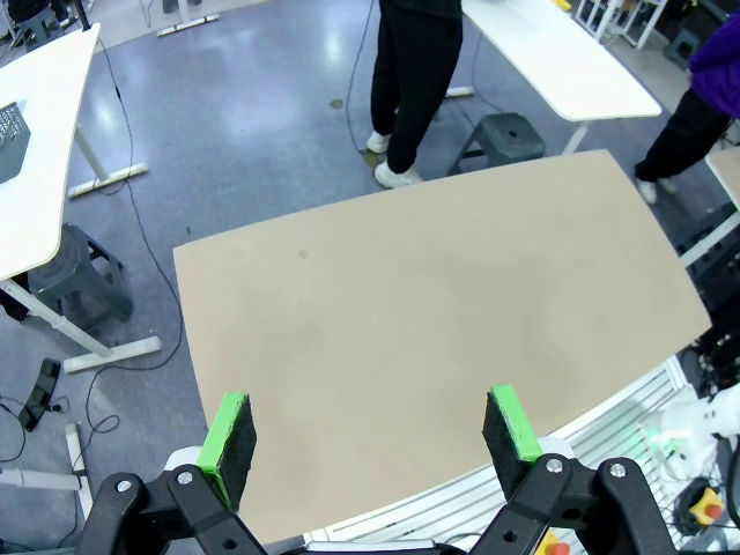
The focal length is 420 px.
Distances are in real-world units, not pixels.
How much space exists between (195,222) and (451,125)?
149.8 centimetres

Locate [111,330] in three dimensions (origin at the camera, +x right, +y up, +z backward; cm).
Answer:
(-112.8, -19.4, -159.0)

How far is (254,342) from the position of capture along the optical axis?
2.431 feet

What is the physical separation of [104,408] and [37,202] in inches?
38.22

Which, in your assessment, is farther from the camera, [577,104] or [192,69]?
[192,69]

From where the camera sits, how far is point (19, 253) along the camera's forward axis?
30.30 inches

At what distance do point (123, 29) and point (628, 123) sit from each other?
4.057m

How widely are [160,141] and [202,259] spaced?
5.562 feet

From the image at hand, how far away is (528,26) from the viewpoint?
4.485ft

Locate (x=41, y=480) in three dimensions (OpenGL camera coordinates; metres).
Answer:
(-1.123, -0.666, -0.999)

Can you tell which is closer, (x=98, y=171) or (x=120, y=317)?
(x=120, y=317)

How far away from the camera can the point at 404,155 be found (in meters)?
1.739

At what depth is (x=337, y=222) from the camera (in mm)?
867

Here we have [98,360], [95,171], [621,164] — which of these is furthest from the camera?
[621,164]

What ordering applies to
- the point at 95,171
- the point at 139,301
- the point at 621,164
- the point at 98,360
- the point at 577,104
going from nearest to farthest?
1. the point at 577,104
2. the point at 98,360
3. the point at 139,301
4. the point at 95,171
5. the point at 621,164

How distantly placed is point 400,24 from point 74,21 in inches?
148.87

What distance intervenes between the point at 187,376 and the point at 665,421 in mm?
1643

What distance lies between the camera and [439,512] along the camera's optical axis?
759 millimetres

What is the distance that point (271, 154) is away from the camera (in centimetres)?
206.6

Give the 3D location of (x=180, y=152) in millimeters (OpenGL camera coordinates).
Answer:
(-1021, 724, -2039)

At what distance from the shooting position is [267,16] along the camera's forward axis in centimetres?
268.5

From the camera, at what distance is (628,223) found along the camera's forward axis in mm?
955

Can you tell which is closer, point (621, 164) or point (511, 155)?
point (511, 155)
